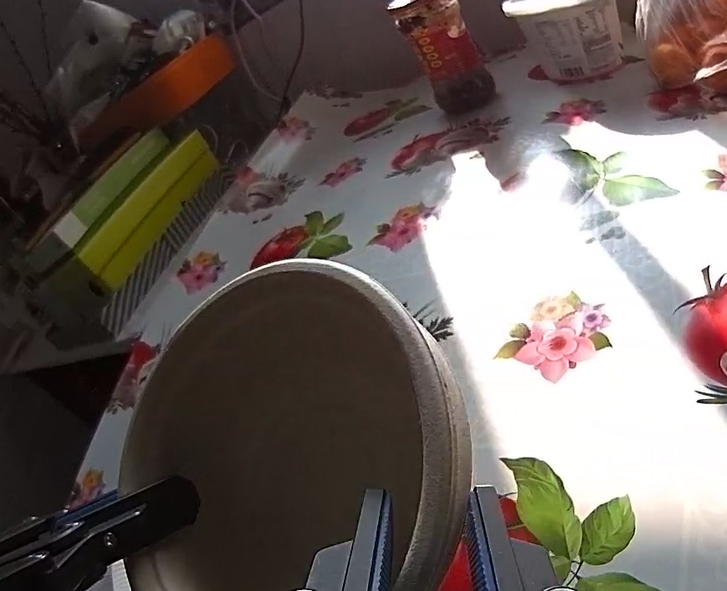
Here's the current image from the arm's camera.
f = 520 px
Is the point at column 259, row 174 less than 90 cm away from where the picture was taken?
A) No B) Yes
B
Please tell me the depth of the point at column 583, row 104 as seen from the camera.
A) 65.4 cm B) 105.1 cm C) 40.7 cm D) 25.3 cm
C
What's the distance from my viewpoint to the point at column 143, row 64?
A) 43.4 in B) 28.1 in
B
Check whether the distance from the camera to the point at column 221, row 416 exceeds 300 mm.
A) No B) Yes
A
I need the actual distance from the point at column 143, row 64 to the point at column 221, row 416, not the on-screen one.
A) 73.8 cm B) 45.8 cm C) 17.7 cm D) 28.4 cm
A
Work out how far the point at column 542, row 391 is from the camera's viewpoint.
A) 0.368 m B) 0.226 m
B
